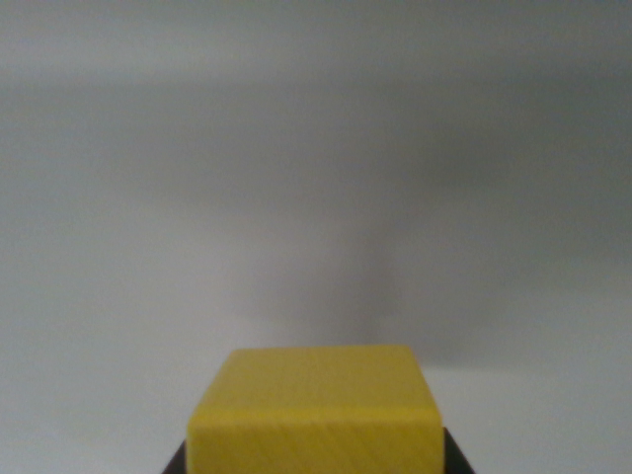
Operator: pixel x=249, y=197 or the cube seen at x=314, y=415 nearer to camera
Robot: The closer one is the cube seen at x=314, y=415.
